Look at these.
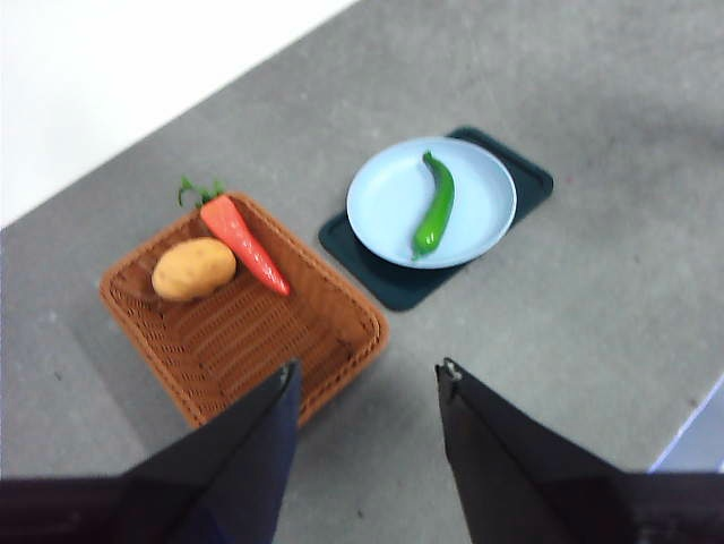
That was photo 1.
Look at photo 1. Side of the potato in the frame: left.
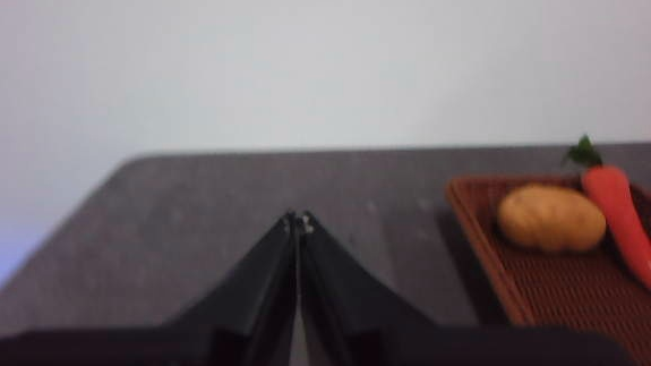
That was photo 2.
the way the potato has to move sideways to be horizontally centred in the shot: left.
